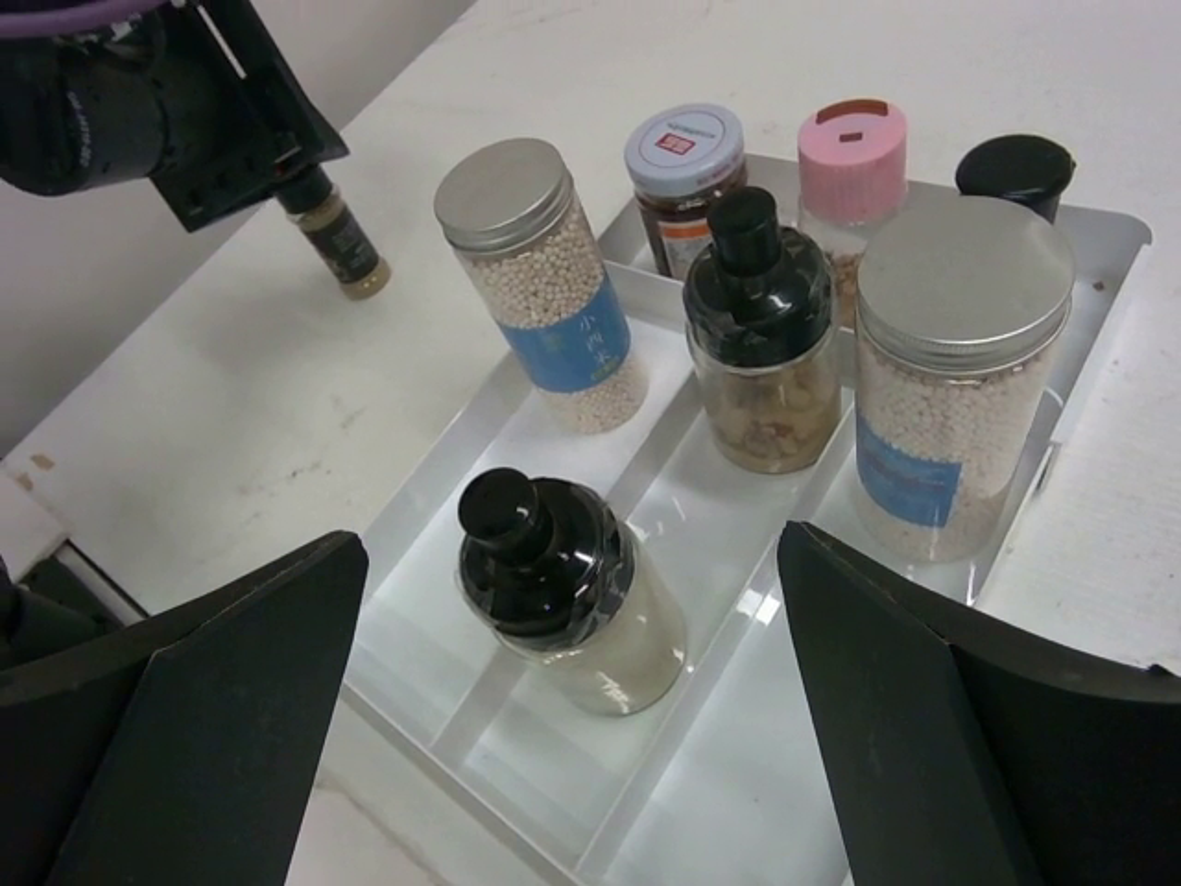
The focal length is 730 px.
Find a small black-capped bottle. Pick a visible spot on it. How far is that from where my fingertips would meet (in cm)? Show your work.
Where the fingertips would meet: pixel (569, 543), depth: about 14.9 cm
Small black-capped bottle: pixel (556, 573), depth: about 22.6 cm
Ahead = object depth - fingertip depth = 22.6 - 14.9 = 7.7 cm
Right of the fingertips: about -0.7 cm
Down from the fingertips: about 1.9 cm
Distance = sqrt(ahead^2 + right^2 + down^2) = sqrt(7.7^2 + (-0.7)^2 + 1.9^2) = 8.0 cm
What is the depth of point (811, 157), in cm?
31.8
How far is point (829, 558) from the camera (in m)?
0.118
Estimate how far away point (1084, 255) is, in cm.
35.8
